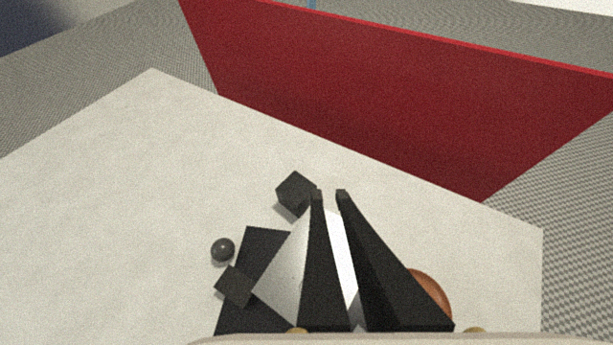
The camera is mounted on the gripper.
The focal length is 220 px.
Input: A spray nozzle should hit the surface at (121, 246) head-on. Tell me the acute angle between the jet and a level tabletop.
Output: Approximately 90°.
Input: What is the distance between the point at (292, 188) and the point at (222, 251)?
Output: Approximately 17 cm.
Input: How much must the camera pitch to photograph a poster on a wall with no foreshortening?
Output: Approximately 56°.
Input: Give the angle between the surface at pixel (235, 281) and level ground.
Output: Approximately 0°.
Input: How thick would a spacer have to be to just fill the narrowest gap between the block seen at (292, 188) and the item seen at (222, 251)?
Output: Approximately 12 cm.
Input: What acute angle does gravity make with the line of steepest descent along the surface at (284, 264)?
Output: Approximately 90°.
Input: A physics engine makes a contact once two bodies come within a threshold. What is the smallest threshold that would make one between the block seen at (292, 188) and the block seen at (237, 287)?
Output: Approximately 14 cm.
